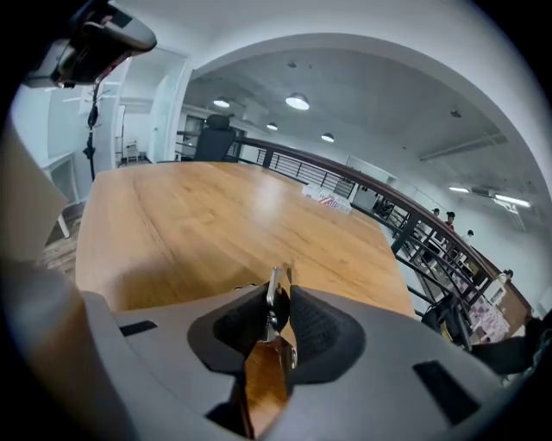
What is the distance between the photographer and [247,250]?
0.219 meters

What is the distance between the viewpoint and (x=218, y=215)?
0.280 m

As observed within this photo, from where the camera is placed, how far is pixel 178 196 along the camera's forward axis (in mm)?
293

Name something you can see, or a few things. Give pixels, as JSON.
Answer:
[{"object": "small silver metal clip", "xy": [273, 291]}]

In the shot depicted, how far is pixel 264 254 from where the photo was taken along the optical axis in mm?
223

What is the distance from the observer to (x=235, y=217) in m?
0.295

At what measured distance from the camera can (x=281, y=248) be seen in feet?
0.821

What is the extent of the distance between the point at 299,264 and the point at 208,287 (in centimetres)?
15.0

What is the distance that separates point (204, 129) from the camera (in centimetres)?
117.7

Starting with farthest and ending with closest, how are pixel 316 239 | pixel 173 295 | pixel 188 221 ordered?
pixel 316 239
pixel 188 221
pixel 173 295

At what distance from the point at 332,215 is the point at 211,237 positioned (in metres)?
0.460

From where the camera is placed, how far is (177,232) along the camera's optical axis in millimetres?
197

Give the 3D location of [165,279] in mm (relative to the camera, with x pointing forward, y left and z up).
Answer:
(126, 139, -69)

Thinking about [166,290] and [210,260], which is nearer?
[166,290]

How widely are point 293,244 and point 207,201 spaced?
0.247 m

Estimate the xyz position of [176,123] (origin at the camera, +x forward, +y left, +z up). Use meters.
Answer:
(2.222, 2.425, 2.393)

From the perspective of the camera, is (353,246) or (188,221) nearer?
(188,221)

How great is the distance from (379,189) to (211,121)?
172.4 centimetres
